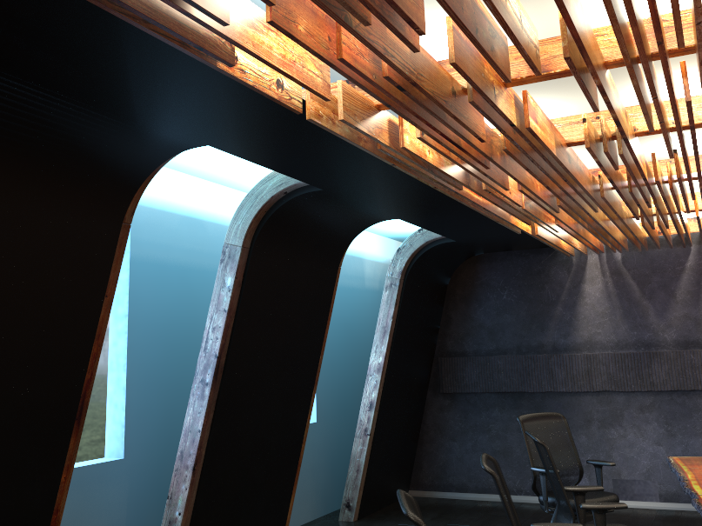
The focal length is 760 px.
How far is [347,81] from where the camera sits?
410 centimetres

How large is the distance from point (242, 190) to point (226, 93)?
15.0ft

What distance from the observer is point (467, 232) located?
815 centimetres

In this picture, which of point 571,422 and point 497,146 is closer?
point 497,146

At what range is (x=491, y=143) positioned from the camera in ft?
15.0

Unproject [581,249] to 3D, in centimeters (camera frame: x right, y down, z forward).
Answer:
(274, -17, 918)

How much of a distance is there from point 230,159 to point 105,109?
10.1 feet

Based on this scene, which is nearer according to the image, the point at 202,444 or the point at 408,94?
the point at 408,94

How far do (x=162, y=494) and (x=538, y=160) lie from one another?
14.0 ft

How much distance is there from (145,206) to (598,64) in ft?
14.8

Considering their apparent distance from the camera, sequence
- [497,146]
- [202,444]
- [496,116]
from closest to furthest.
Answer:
1. [496,116]
2. [497,146]
3. [202,444]

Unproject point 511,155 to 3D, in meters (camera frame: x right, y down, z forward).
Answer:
(0.95, -0.63, 4.46)

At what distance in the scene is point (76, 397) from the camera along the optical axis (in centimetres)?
465

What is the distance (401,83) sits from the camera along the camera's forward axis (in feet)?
10.6

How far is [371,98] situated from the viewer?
402cm

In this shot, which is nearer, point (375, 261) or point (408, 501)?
point (408, 501)

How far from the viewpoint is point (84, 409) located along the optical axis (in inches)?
187

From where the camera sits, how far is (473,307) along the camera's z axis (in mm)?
10194

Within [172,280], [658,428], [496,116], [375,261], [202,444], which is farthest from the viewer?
[375,261]

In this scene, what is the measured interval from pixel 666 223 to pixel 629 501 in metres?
3.69

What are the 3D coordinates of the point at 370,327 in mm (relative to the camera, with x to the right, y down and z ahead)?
(267, 891, 10929)

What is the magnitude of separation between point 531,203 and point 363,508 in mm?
4354

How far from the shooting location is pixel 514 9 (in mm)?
2785
